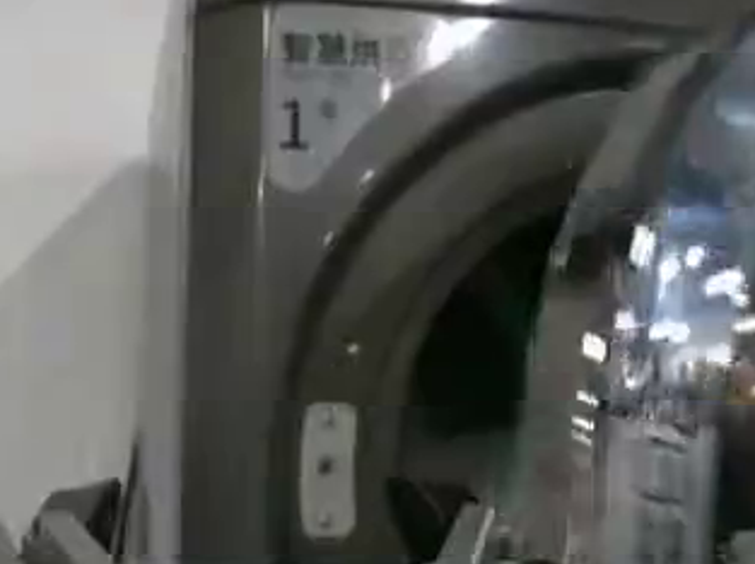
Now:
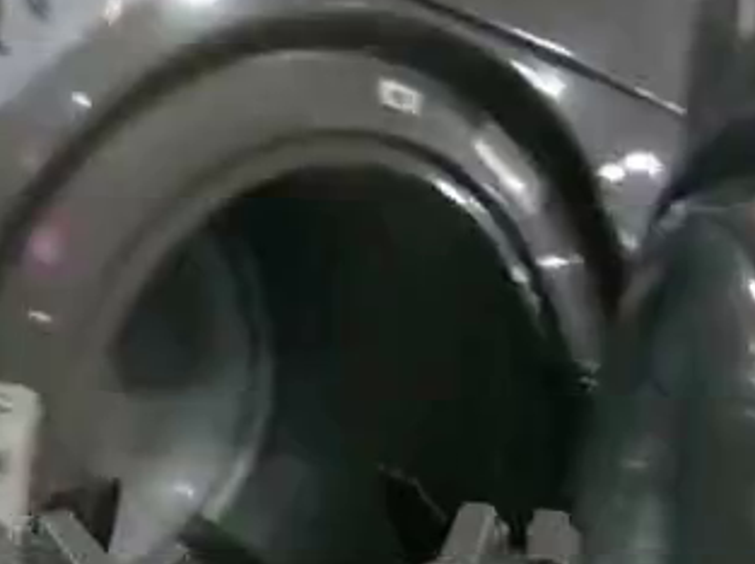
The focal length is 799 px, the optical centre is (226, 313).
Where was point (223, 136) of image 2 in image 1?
[493, 183]
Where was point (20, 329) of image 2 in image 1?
[339, 358]
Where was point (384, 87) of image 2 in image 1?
hidden
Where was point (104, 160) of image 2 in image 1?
[393, 219]
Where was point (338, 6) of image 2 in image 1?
[588, 51]
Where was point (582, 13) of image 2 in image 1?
out of view
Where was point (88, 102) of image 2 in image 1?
[374, 175]
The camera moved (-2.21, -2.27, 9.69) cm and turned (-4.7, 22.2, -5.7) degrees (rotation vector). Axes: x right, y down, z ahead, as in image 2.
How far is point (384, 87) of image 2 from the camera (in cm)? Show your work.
Match in image 1: hidden, so can't triangulate
Estimated depth ≈ 52.6 cm
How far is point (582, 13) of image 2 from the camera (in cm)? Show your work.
Match in image 1: out of view, so can't triangulate
Estimated depth ≈ 61.4 cm
